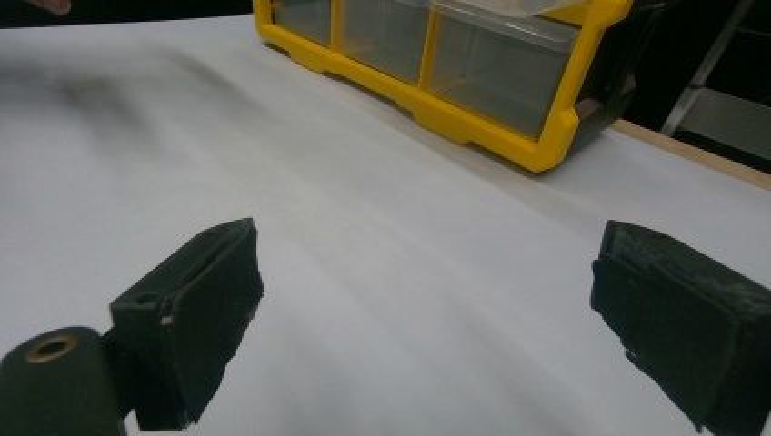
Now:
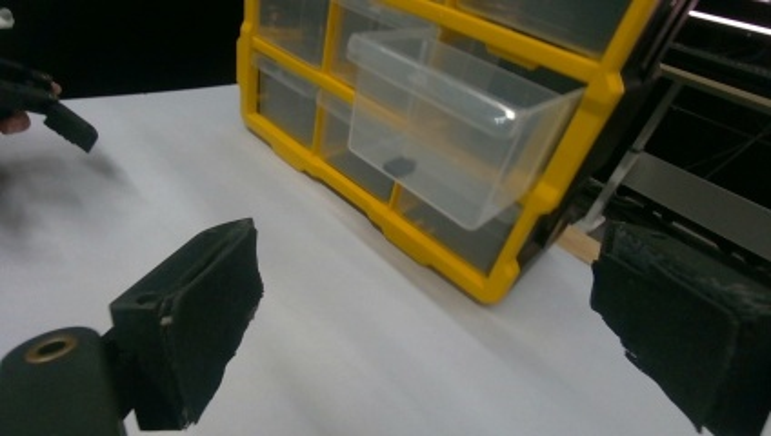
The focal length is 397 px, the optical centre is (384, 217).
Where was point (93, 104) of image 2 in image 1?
[106, 31]
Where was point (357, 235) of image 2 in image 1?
[385, 121]
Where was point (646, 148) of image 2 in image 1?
[708, 82]
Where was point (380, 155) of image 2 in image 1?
out of view
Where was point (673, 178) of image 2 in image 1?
[742, 114]
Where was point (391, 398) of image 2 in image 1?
[432, 256]
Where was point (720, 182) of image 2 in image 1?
out of view
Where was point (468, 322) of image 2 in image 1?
[519, 192]
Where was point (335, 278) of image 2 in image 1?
[361, 155]
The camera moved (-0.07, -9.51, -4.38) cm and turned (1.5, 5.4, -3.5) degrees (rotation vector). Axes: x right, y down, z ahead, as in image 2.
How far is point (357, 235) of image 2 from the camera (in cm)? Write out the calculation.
In image 1: (385, 121)
Lens distortion: small
Corrected for the turn = (385, 121) rotated by (-1.5, -5.4, 3.5) degrees = (353, 131)
Parallax in y = 131 − 235 = -104 px
Pixels from centre = 131 − 217 = -86 px
Depth = (focal length × move down − pixels from centre × move ahead) / parallax = (397 × (-9.51) − (-86) × (-4.38)) / (-104) = (-3775.47 − 376.68) / (-104) = -4152.15 / (-104) = 39.9 cm
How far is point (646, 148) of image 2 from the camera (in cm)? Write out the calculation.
In image 1: (708, 82)
Lens distortion: small
Corrected for the turn = (708, 82) rotated by (-1.5, -5.4, 3.5) degrees = (654, 120)
Parallax in y = 120 − 148 = -28 px
Pixels from centre = 120 − 217 = -97 px
Depth = (focal length × move down − pixels from centre × move ahead) / parallax = (397 × (-9.51) − (-97) × (-4.38)) / (-28) = (-3775.47 − 424.86) / (-28) = -4200.33 / (-28) = 150.0 cm
